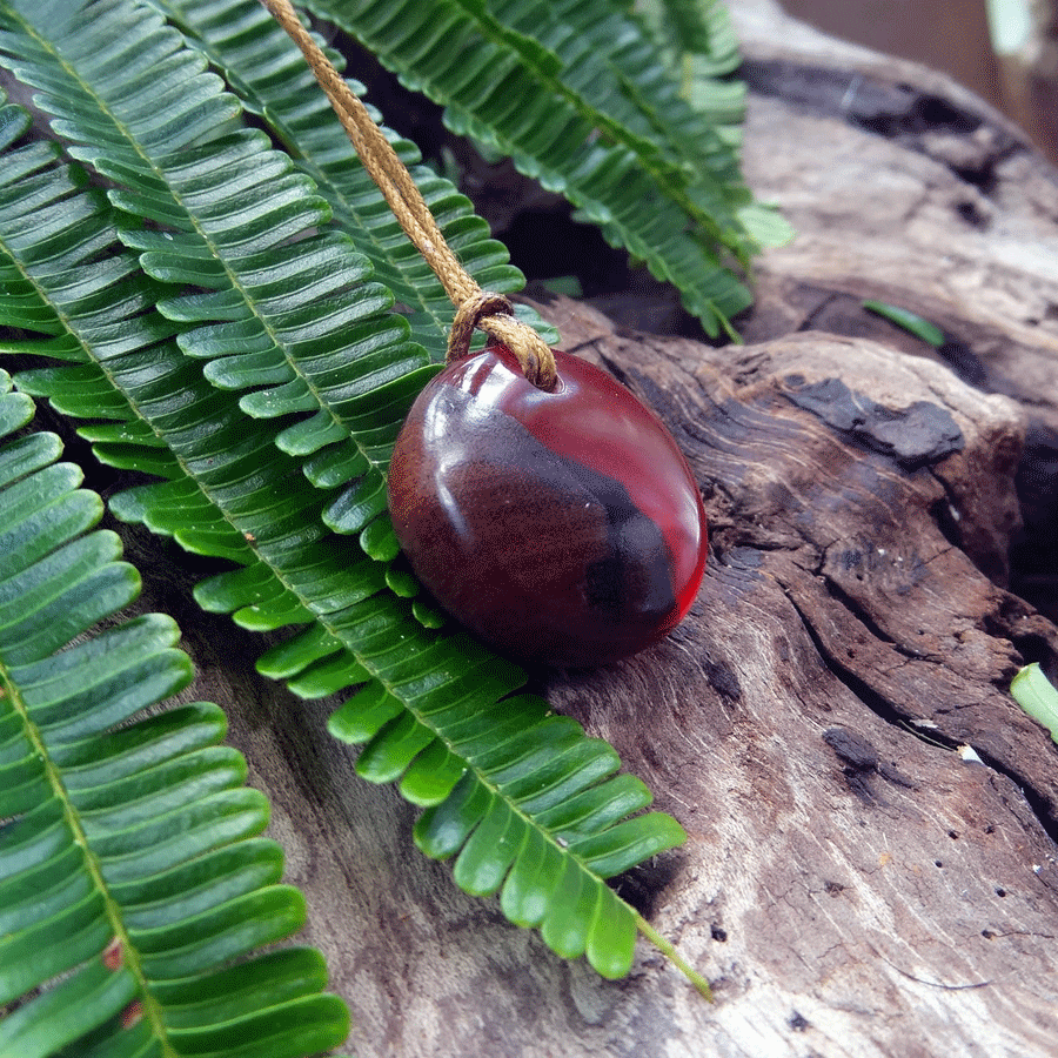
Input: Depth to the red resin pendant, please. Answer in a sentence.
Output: In camera coordinates, the red resin pendant has a depth of 123 mm.
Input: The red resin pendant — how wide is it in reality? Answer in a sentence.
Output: The red resin pendant is approximately 25 mm in width.
